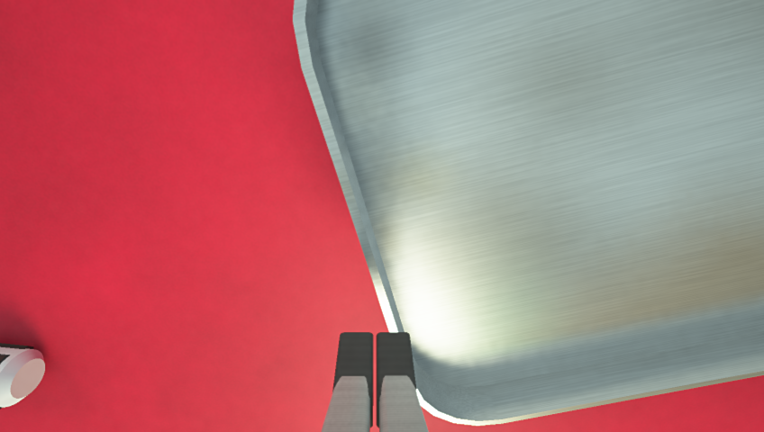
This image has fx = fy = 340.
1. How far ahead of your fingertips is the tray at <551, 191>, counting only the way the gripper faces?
roughly 2.9 centimetres
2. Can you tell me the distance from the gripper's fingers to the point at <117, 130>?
roughly 10.0 centimetres
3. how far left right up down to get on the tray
right 5.7 centimetres, up 3.6 centimetres
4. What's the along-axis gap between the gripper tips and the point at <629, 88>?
roughly 2.9 centimetres
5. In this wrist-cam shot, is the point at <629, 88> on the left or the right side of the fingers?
right
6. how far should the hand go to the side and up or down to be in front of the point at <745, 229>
right 12.8 centimetres, up 2.2 centimetres
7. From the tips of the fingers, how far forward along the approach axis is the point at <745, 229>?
roughly 2.9 centimetres
